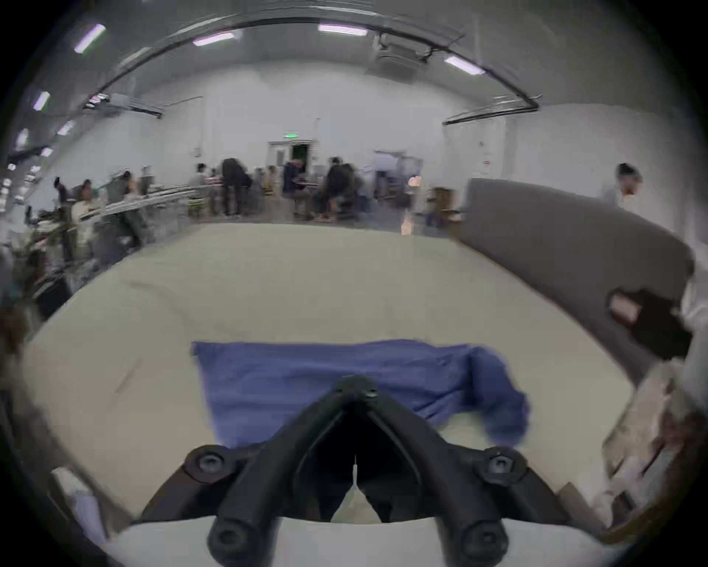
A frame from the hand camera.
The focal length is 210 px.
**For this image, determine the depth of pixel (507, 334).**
~46.3 cm

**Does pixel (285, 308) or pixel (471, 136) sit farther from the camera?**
pixel (471, 136)

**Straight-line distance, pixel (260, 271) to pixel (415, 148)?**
~762.6 cm

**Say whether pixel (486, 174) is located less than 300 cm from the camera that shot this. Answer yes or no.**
no

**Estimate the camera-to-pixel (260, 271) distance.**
~62.9 cm

